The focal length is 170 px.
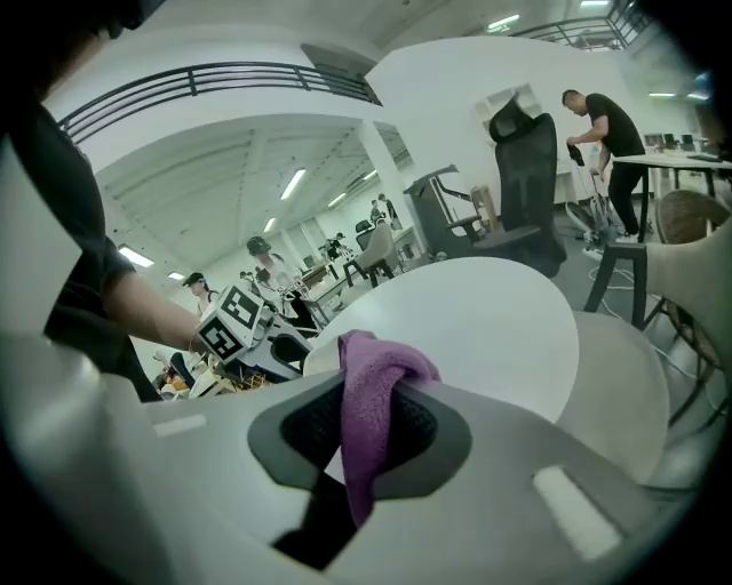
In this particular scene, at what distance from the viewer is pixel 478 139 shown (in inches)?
76.84

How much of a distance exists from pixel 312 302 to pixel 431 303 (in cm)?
155.9

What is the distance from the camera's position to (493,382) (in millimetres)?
183

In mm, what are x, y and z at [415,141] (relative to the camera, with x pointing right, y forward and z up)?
(941, 2573, 2651)

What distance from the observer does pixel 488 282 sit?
0.357 m

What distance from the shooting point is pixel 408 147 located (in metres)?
2.729

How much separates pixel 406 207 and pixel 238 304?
9.354ft

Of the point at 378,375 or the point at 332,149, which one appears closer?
the point at 378,375

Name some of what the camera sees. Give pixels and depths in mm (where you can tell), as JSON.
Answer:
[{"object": "purple cloth", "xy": [372, 406], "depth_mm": 78}, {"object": "desk", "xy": [686, 163]}]

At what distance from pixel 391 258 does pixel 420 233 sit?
1.887 m

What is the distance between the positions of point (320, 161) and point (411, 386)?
4.258 meters

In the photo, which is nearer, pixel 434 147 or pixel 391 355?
pixel 391 355

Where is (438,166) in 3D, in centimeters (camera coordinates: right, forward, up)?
(133.4, 262.3, 214.7)

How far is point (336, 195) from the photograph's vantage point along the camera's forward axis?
4619mm

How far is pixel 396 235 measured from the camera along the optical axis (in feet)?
8.951

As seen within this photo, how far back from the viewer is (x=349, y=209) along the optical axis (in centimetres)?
479.6

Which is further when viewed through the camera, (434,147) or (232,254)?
(232,254)

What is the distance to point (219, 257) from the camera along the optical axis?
13.603 ft
